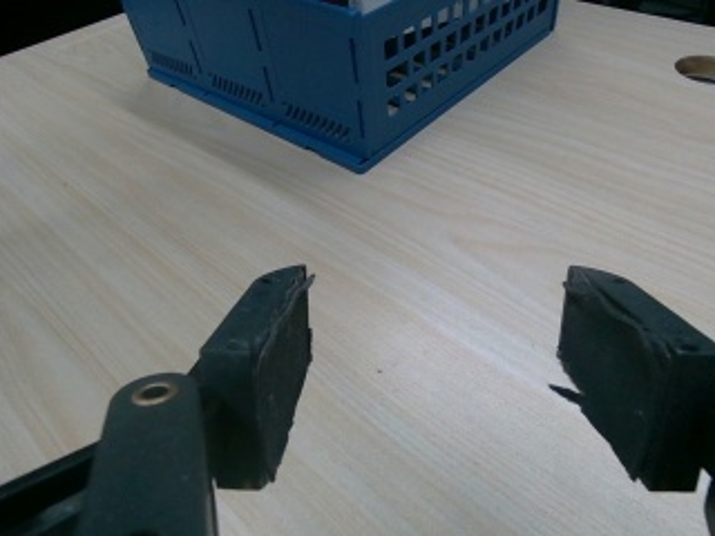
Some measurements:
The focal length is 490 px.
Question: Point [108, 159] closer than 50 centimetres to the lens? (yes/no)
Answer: yes

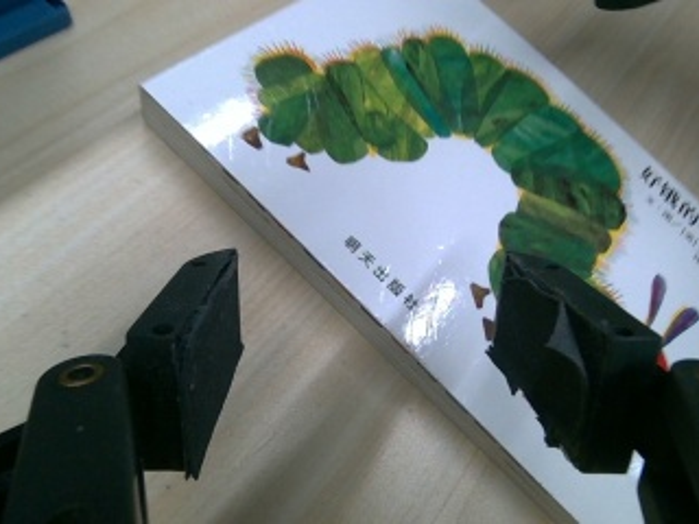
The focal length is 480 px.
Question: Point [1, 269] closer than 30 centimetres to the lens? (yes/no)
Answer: yes

